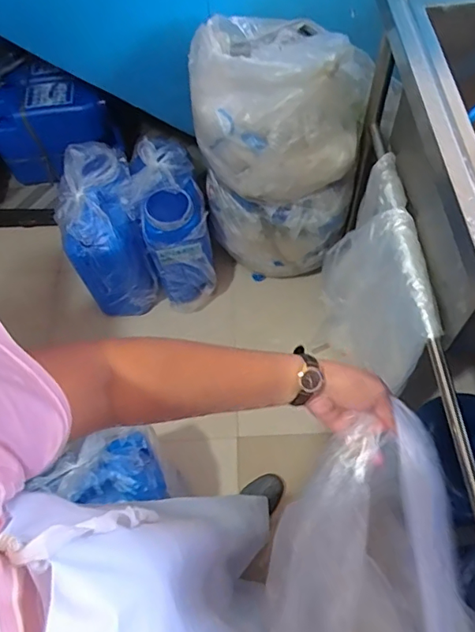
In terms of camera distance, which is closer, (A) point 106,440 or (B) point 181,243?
(A) point 106,440

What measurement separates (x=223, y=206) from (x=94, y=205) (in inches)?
13.87

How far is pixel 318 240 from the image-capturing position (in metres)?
1.40

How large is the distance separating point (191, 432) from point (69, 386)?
42.62 inches

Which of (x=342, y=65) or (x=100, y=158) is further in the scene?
(x=100, y=158)

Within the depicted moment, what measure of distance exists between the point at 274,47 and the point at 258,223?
1.405 feet

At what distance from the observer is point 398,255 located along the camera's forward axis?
39.78 inches

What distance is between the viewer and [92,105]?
1.77 meters

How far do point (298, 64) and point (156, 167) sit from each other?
47.9cm

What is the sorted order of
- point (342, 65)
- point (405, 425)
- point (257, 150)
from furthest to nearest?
point (257, 150)
point (342, 65)
point (405, 425)

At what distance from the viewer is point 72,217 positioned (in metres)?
1.33

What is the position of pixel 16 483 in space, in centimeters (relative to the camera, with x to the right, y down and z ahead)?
(-12.3, 9.3, 27.7)

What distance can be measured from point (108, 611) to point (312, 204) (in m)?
1.14

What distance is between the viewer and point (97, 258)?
1371 millimetres

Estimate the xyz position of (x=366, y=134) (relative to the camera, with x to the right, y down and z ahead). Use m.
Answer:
(0.324, -0.457, 1.255)

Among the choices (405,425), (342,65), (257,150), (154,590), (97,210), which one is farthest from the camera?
(97,210)

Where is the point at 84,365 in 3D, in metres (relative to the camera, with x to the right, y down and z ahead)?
(-0.131, 0.042, 0.430)

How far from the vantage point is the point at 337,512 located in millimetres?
510

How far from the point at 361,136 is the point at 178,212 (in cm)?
50.8

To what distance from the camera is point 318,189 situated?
123.1 centimetres

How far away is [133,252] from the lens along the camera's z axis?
138.9cm

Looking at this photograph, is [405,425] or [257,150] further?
[257,150]

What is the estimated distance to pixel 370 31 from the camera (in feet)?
4.20
